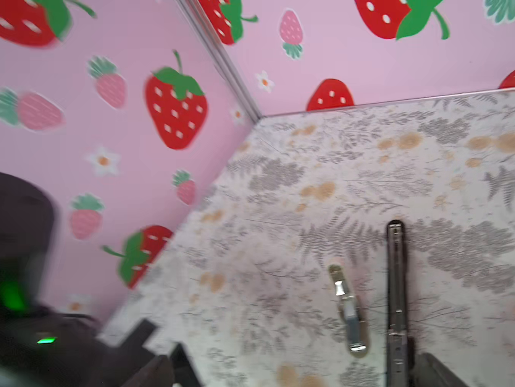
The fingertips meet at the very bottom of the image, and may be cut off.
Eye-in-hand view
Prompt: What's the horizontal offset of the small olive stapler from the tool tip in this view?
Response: 2.8 inches right

